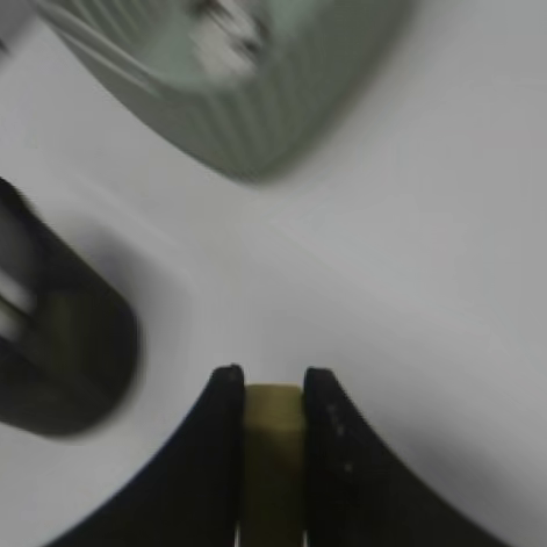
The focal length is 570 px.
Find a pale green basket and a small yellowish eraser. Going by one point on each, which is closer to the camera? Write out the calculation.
Pale green basket: pixel (246, 130), depth ≈ 25.6 cm
Small yellowish eraser: pixel (272, 447), depth ≈ 9.8 cm
Comparison: 9.8 < 25.6
Closer: small yellowish eraser
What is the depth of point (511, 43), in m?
0.31
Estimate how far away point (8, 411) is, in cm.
22.5
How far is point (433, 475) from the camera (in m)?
0.24
